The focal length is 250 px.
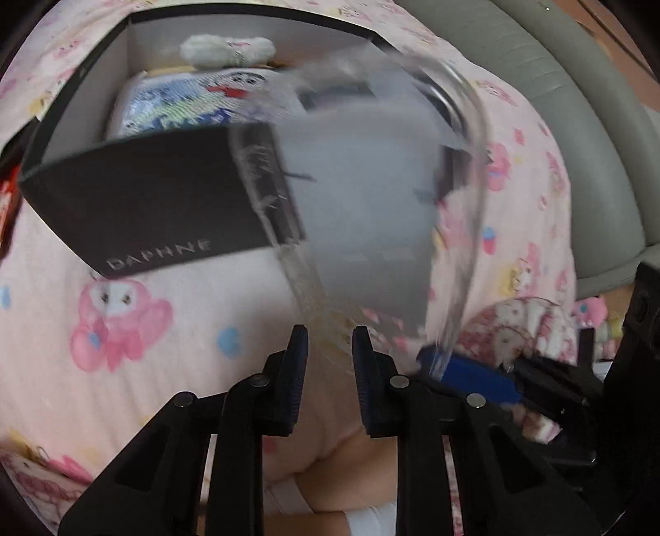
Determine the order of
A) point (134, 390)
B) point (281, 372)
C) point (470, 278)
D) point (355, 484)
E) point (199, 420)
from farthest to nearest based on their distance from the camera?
point (470, 278) > point (355, 484) > point (134, 390) > point (281, 372) > point (199, 420)

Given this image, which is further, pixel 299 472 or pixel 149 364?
pixel 299 472

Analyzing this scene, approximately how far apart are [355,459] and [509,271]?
28.9 cm

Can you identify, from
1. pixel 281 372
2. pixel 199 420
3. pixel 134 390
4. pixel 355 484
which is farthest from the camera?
pixel 355 484

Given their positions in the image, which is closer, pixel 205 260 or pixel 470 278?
pixel 205 260

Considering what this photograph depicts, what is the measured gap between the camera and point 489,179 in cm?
26.9

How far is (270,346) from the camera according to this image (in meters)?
0.165

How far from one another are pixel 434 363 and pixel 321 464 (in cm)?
14.5

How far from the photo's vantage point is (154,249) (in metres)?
0.130

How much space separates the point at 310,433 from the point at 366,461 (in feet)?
0.201

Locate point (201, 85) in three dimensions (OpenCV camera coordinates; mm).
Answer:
(-114, -166, 164)

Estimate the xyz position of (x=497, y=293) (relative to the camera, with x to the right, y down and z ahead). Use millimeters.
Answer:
(215, 32, 270)

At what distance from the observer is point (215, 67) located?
0.169m

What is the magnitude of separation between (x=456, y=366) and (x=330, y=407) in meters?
0.106

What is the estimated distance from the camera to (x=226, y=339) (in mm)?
156

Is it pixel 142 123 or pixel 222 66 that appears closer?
pixel 142 123

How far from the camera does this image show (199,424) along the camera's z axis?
0.061 meters

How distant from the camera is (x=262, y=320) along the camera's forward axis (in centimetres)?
16.9

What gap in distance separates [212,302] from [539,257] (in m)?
0.430

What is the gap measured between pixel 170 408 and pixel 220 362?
9.3 centimetres

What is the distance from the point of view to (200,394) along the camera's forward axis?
5.36 inches

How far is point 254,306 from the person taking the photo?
0.171 m

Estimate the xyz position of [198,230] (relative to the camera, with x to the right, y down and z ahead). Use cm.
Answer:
(-7.6, -2.2, 13.4)
